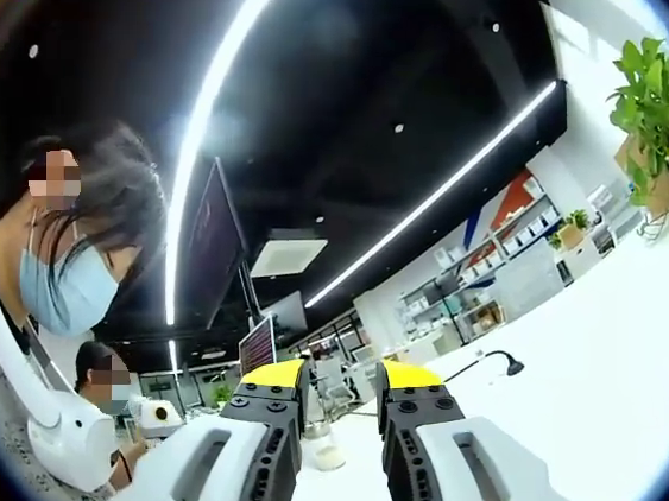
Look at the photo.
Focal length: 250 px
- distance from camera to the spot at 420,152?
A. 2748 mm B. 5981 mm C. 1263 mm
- A
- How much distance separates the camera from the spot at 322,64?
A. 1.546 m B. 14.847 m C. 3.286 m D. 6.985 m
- A
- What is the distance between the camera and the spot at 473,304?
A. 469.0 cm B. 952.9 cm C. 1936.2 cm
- A
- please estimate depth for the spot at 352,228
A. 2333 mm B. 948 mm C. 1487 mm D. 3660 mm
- D
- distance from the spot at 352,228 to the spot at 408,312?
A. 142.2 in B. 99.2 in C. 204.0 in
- B
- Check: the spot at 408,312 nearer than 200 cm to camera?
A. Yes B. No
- B
